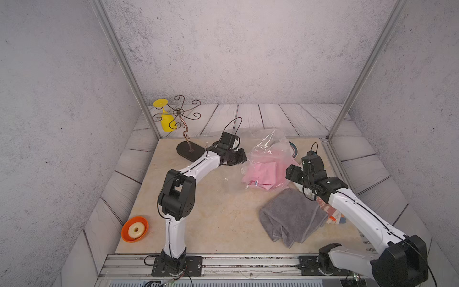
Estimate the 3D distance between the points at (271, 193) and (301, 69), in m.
0.66
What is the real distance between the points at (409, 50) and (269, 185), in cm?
77.7
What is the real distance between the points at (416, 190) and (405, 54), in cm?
53.4
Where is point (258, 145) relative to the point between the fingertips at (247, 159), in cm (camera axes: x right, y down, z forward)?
6.4, -7.7, 3.9
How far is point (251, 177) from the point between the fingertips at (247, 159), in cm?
12.3
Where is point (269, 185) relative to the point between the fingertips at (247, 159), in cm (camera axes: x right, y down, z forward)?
10.8, 12.6, -4.3
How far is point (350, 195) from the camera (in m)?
0.53
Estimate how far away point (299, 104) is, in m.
1.09
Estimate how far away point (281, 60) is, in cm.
89.4
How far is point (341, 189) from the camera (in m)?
0.55
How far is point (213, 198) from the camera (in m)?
0.96
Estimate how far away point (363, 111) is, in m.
0.96
